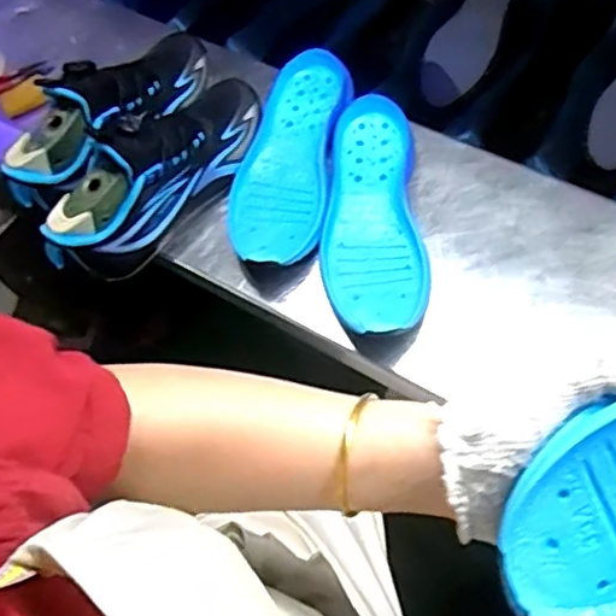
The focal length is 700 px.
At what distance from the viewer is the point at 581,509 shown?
30.9 centimetres

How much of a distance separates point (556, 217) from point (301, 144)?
247 mm

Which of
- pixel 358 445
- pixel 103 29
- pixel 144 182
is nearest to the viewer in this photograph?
pixel 358 445

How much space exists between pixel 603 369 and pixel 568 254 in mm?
321

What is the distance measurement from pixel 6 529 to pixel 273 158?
47.3 centimetres

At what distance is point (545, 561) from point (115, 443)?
0.652 ft

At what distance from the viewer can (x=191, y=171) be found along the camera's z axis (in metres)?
0.633

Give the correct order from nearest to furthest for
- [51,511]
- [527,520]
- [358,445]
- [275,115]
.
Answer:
[51,511], [527,520], [358,445], [275,115]

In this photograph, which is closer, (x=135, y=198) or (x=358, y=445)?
(x=358, y=445)

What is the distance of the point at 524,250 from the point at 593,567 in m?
0.341

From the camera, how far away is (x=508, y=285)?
1.938ft

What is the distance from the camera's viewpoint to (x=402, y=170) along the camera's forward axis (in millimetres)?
643

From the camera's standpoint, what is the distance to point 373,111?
2.135ft

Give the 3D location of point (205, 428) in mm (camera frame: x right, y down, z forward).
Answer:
(-48, 57, 353)

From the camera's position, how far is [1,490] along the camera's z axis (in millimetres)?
247

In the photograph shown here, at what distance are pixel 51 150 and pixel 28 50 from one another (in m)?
0.278

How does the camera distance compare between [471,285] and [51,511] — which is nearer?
[51,511]

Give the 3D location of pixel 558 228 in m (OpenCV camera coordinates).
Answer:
(0.223, -0.071, 0.606)

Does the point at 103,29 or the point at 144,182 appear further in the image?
the point at 103,29

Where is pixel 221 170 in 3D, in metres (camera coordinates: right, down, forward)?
(-0.079, -0.128, 0.650)

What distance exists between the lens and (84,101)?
61.7 cm

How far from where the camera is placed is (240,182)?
65.2 centimetres

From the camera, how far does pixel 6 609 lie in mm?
227
